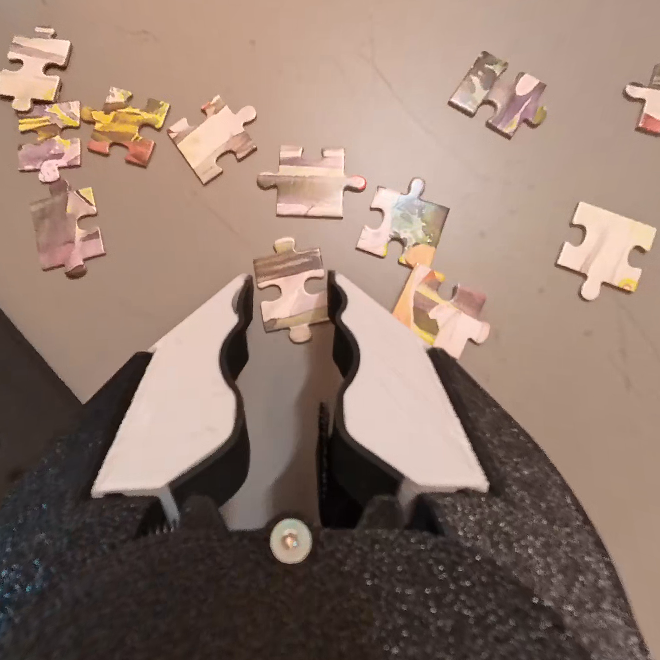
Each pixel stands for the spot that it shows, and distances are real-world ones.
<question>Length of the straight line joining the spot at (230, 93) and the spot at (2, 532)? Tell me briefly.</question>
<answer>Straight line: 186 millimetres.</answer>
<question>Which is the far one, the spot at (545, 172) or the spot at (2, 532)? Answer in a sentence.</question>
<answer>My answer is the spot at (545, 172).</answer>
<question>Straight-line distance, the spot at (545, 172) to the spot at (397, 89)? Tell me briefly.</question>
<answer>Best guess: 79 millimetres.</answer>
<question>What's the camera depth reading for the spot at (397, 89)? Answer in a sentence.</question>
<answer>It's 170 millimetres away.</answer>
<question>Tell me the distance between the camera and the spot at (603, 150). Answer in a sentence.</question>
<answer>It's about 174 millimetres away.</answer>
<question>Estimate how far the spot at (297, 322) lies from the spot at (292, 130) in the physical scene. Tell me briefly.</question>
<answer>Looks like 93 millimetres.</answer>
<question>What's the depth of the spot at (292, 130) in this frame? Tell me briefly.</question>
<answer>Around 167 millimetres.</answer>
